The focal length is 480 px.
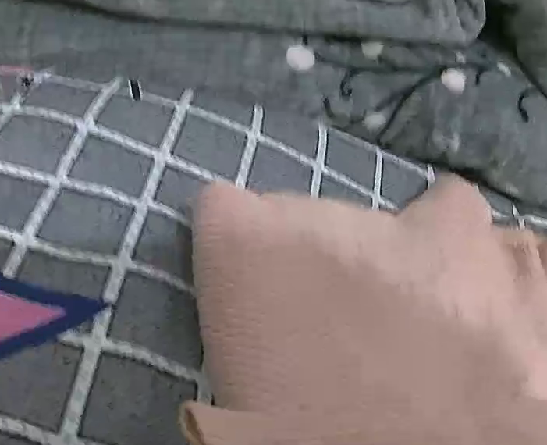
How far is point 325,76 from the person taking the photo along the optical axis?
1.048 feet

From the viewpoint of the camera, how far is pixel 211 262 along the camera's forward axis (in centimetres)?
17.0

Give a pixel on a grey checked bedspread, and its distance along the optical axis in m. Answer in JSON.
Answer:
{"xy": [94, 243], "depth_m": 0.187}

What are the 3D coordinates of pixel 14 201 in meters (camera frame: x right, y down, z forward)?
(-0.111, -0.015, 0.189)

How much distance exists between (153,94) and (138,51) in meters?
0.046

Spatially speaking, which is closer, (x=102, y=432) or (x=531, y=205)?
(x=102, y=432)

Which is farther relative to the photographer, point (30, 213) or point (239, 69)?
point (239, 69)

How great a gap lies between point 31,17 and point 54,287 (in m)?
0.210

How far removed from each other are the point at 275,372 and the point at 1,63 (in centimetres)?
25.7

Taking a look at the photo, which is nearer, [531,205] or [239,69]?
[239,69]

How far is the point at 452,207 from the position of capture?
0.283m

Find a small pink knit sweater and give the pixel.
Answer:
(445, 368)

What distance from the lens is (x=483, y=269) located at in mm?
257

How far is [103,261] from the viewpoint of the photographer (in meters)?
0.182

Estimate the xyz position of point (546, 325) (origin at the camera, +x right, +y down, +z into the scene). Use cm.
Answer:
(16.0, 5.0, 24.3)

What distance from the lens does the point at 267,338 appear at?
5.86 inches

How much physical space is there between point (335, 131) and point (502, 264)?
5.26 inches

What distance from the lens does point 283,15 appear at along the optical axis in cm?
30.5

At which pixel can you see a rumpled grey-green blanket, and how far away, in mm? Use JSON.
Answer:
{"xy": [172, 8], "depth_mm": 288}

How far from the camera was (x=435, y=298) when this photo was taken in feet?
0.705
